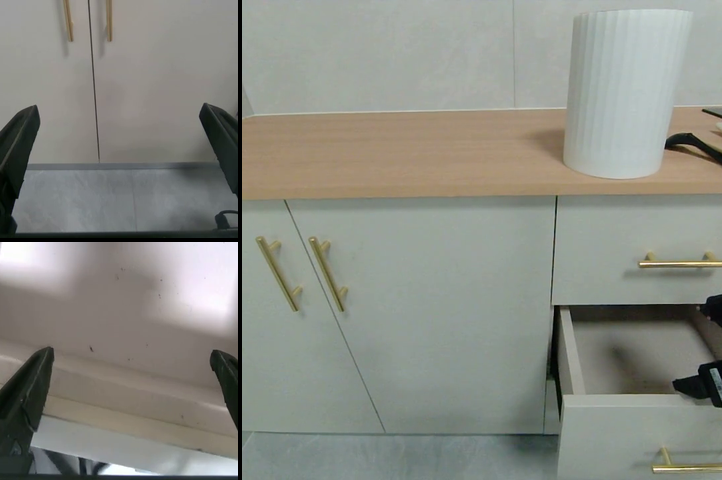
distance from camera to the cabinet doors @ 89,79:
55.6 cm.
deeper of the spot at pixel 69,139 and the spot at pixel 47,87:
The spot at pixel 69,139.
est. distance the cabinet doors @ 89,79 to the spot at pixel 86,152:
29.9 cm.
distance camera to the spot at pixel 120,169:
91.1 cm.
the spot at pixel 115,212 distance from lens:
78.6 cm.
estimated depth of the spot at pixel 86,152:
75.5 cm.
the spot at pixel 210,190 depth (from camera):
86.0 cm.
